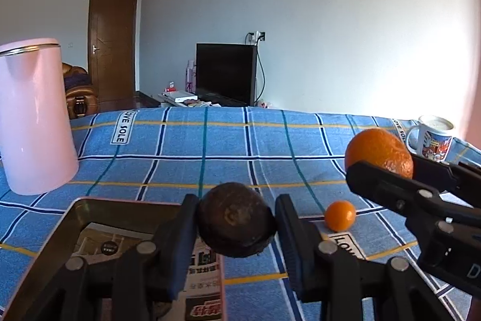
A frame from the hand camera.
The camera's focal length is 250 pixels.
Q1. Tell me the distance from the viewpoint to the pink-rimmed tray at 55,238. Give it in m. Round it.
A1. about 0.16 meters

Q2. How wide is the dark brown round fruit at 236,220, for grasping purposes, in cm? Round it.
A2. about 4 centimeters

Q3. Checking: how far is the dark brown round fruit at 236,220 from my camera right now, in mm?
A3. about 104 millimeters

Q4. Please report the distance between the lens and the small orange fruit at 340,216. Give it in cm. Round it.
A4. about 25 centimeters

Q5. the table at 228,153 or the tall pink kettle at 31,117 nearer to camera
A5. the tall pink kettle

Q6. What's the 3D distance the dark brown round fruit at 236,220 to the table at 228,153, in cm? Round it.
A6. about 31 centimeters

